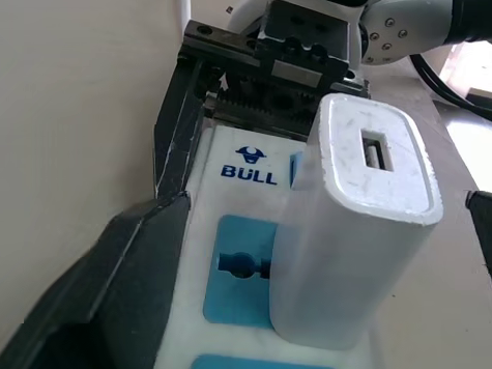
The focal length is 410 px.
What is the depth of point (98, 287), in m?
0.061
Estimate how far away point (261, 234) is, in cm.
11.9
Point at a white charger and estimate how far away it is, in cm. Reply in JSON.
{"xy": [356, 215], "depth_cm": 7.9}
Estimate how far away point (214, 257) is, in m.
0.113
